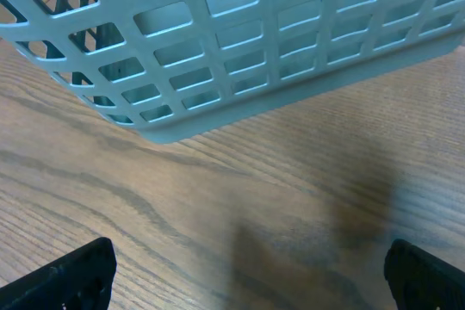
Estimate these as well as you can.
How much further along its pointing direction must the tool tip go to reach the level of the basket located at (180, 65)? about 97 mm
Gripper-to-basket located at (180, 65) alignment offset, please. left 39 mm, then up 48 mm
